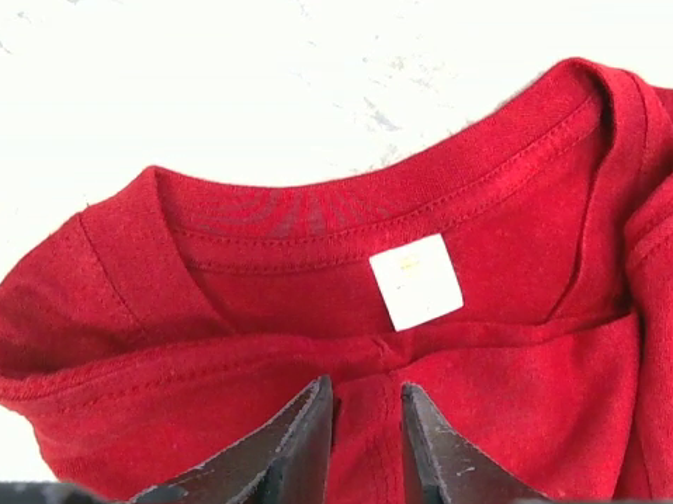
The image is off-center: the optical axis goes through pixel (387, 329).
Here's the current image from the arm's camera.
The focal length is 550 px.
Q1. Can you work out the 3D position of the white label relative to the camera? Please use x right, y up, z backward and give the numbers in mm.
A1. 9, 19, -184

